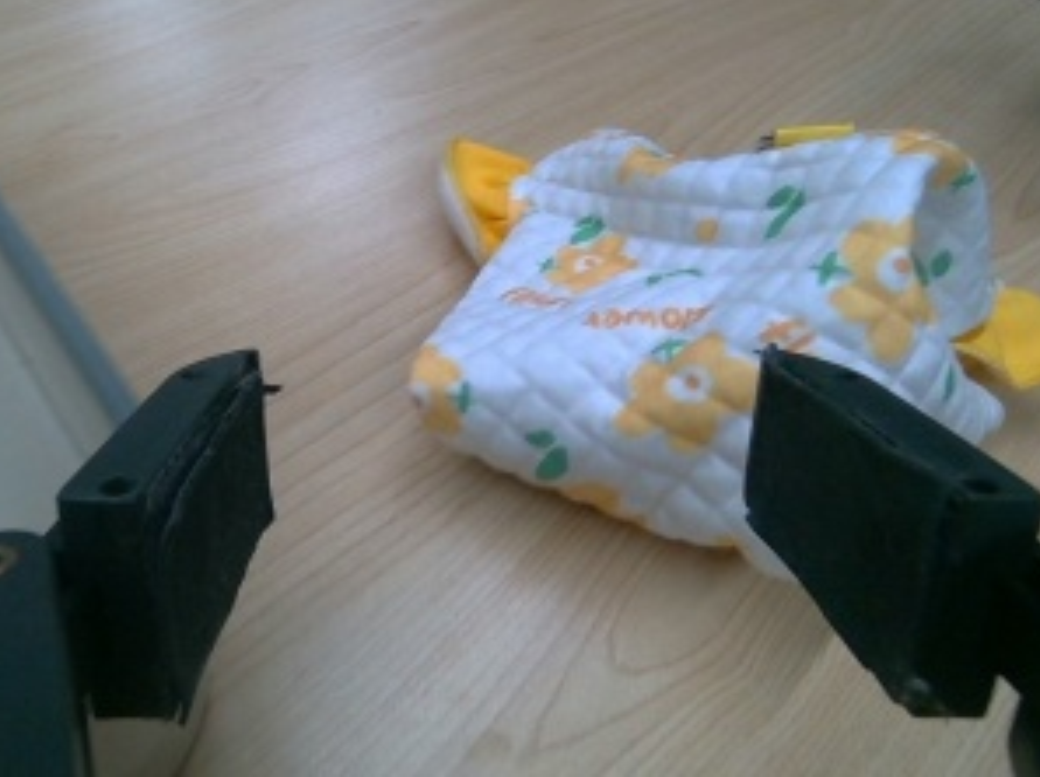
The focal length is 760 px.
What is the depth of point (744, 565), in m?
0.203
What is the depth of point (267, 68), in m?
0.361
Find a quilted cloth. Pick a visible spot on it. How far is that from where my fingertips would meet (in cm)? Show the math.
Where the fingertips would meet: pixel (495, 407), depth ~ 11.4 cm
Quilted cloth: pixel (674, 260), depth ~ 21.2 cm
Forward = object depth - fingertip depth = 21.2 - 11.4 = 9.8 cm
Right of the fingertips ~ 5.8 cm
Down from the fingertips ~ -3.4 cm
Distance = sqrt(forward**2 + right**2 + down**2) = sqrt(9.8**2 + 5.8**2 + (-3.4)**2) = 11.9 cm
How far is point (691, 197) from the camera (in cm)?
21.2
